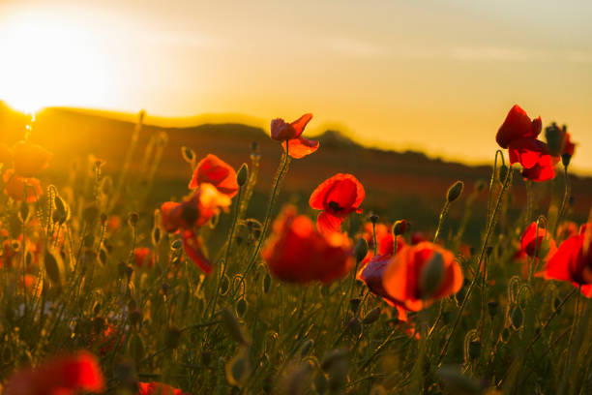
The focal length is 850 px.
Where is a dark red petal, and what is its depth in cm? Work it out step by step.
Location: (301, 147)
Edges: (281, 146), (318, 144)
Apparent span = √((318 − 281)² + (146 − 144)²) = 37 px
True span ≈ 3.4 cm
Distance from the camera = focal length × true span ÷ apparent span = 850 × 3.4 ÷ 37 = 78.1 cm
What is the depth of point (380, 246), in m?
0.78
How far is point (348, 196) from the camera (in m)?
0.79
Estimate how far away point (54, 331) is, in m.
0.69
